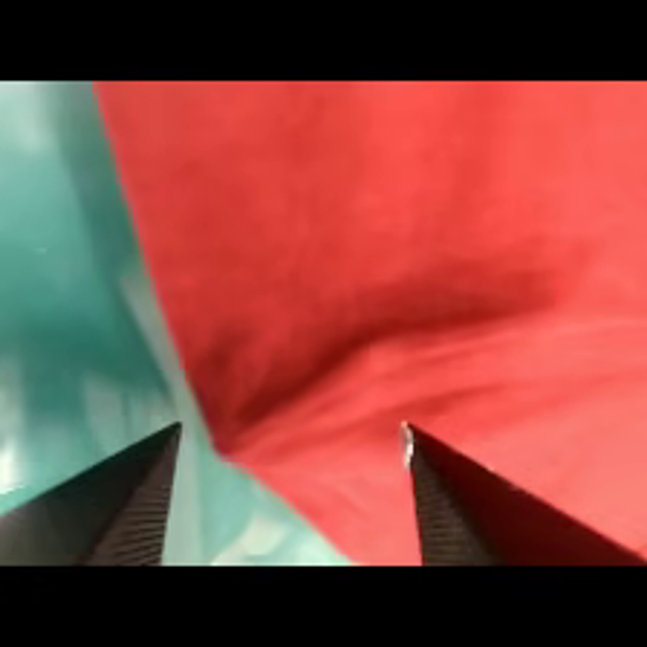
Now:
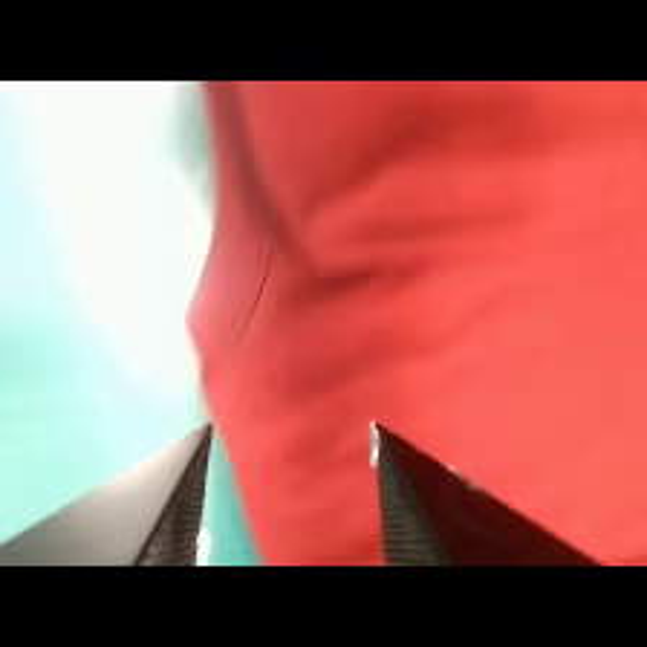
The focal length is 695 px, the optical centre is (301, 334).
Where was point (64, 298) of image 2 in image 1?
out of view
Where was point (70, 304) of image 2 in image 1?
out of view
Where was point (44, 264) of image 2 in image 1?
out of view
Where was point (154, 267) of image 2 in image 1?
out of view
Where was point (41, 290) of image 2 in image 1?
out of view
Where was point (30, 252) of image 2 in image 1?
out of view
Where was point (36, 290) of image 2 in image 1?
out of view
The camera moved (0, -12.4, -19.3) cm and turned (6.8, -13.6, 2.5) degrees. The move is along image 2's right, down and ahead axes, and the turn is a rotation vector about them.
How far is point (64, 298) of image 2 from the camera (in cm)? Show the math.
Same point in image 1: out of view, so can't triangulate
Estimated depth ≈ 28.7 cm
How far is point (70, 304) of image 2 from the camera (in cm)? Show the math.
Same point in image 1: out of view, so can't triangulate
Estimated depth ≈ 28.9 cm
